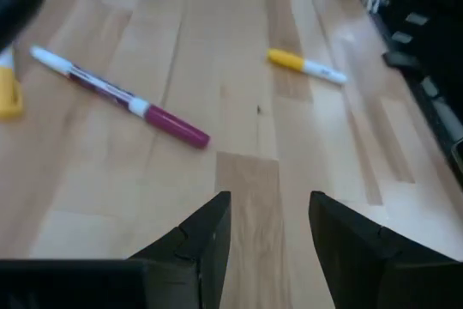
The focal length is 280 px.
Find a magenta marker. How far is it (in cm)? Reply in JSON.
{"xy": [135, 104], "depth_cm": 18.5}
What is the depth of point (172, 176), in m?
0.175
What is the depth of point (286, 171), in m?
0.205
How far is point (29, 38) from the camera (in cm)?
20.3
